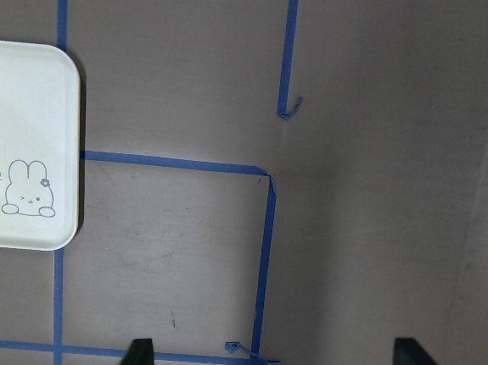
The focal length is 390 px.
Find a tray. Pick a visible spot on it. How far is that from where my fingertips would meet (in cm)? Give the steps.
Where the fingertips would meet: pixel (277, 345), depth ~ 16.0 cm
Tray: pixel (26, 84), depth ~ 42.1 cm
Ahead = object depth - fingertip depth = 42.1 - 16.0 = 26.1 cm
Right of the fingertips ~ -24.8 cm
Down from the fingertips ~ -18.7 cm
Total distance = sqrt(ahead**2 + right**2 + down**2) = sqrt(26.1**2 + (-24.8)**2 + (-18.7)**2) = 40.6 cm
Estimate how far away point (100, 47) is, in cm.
41.8
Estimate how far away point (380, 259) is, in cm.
47.0
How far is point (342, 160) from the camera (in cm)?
44.7
